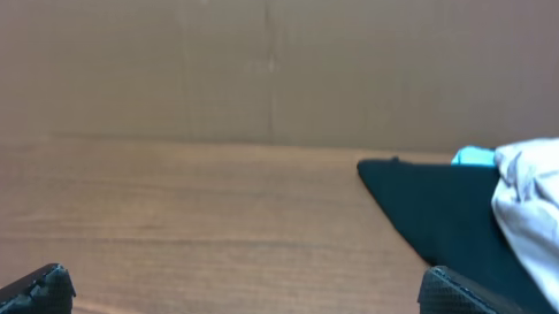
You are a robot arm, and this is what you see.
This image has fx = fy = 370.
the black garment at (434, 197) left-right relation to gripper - right
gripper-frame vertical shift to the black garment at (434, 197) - down by 16.8 centimeters
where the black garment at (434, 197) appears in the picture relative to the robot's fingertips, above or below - above
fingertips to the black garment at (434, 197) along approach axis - 31.5 centimeters
